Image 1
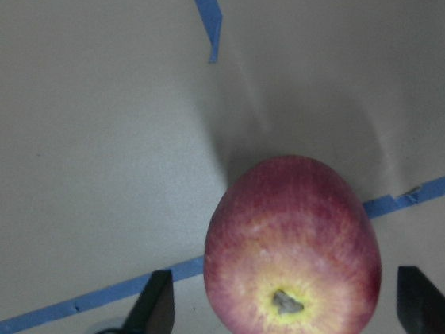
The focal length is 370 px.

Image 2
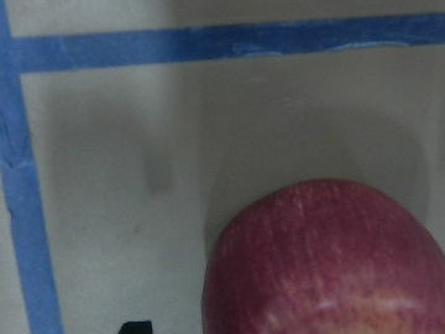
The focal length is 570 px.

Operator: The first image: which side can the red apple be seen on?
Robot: right
